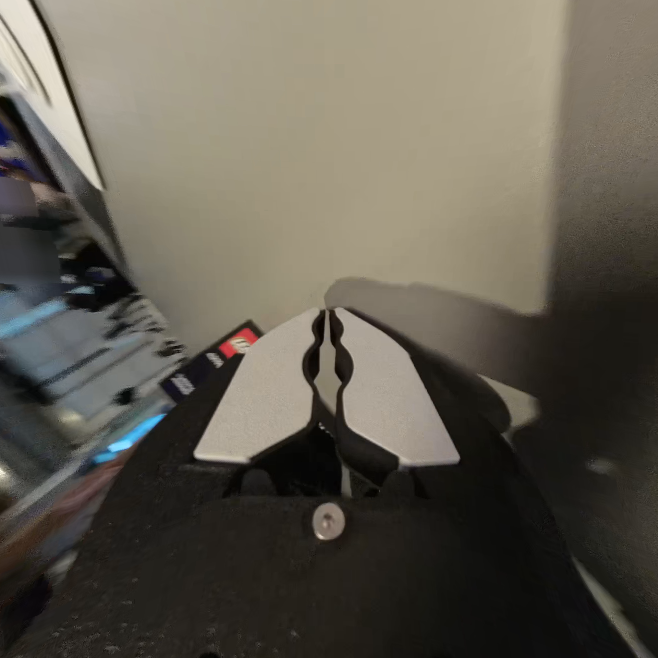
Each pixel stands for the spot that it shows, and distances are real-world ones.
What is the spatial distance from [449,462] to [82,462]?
4.738 meters

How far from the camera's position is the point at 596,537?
84 millimetres

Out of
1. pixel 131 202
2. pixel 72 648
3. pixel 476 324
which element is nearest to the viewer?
pixel 72 648

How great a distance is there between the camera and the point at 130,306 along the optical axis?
406.2cm

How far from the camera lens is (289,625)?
0.128ft

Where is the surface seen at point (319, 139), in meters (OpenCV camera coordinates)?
(-0.002, -0.047, 0.069)

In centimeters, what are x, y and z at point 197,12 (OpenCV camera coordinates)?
(-3.4, -8.1, 7.1)

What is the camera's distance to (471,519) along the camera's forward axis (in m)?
0.053

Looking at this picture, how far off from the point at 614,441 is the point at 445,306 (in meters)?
0.047

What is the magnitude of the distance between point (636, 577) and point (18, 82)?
451 millimetres

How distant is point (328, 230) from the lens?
0.085 m

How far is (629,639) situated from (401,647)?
0.448ft

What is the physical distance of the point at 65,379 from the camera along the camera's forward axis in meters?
4.235

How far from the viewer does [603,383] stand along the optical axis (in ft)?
0.185

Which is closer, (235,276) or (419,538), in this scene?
(419,538)

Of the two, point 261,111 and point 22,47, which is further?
point 22,47

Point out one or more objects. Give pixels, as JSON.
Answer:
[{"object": "box", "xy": [213, 363]}]

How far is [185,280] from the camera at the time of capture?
0.831ft
